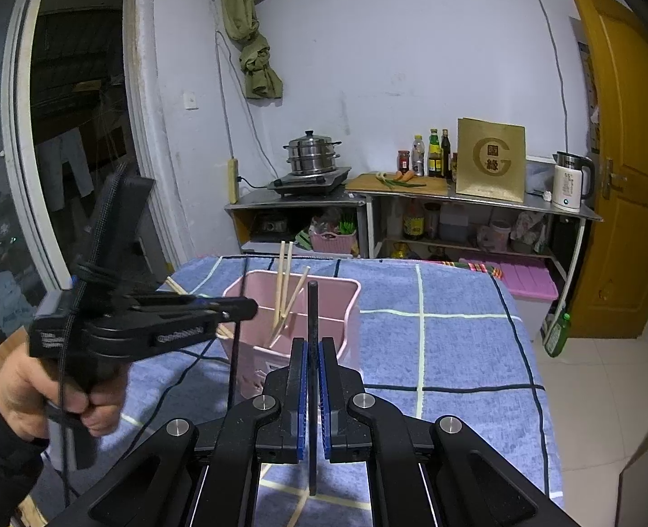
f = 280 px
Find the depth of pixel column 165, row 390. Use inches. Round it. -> Approximately 13 in.
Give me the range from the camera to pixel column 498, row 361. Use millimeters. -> Estimated at 317 mm.
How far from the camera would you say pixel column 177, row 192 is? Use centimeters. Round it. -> 113 cm, roughly.
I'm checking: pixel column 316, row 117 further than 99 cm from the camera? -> Yes
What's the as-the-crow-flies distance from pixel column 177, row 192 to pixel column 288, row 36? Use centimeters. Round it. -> About 118 cm.
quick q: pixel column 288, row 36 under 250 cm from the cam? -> Yes
